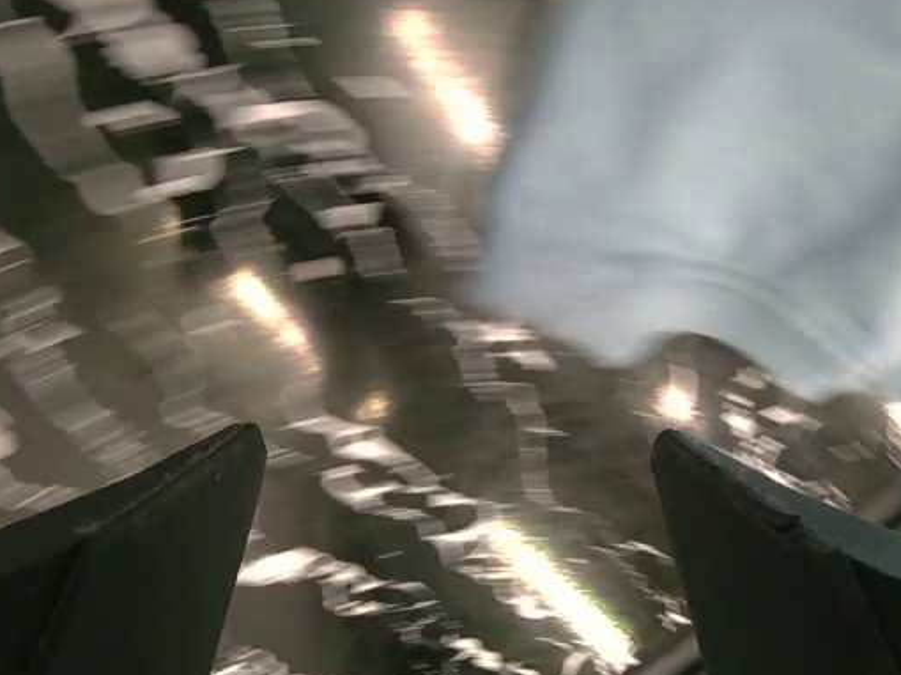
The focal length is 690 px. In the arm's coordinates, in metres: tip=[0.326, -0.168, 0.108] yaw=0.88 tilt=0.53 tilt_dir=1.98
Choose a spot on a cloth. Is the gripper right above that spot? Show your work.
Cloth: pixel (769, 158)
Going straight down, the gripper lands at: (387, 301)
Offset right in the image ≈ 0.120 m
Offset up in the image ≈ 0.048 m
Image right, in the arm's axes = (cos(yaw), sin(yaw)) = (cos(0.88), sin(0.88)) = (0.637, 0.771)
Image up, in the arm's axes = (-sin(yaw), cos(yaw)) = (-0.771, 0.637)
Move = offset right × image right + offset up × image up = 0.120 × (0.637, 0.771) + 0.048 × (-0.771, 0.637) = (0.039, 0.123) m
New position = tip + move = (0.326, -0.168) + (0.039, 0.123) = (0.365, -0.045) m
Length of the move = √(0.039² + 0.123²) = 0.129 m
Lined up (within 0.02 m)? 0.129 ≥ 0.02, so no
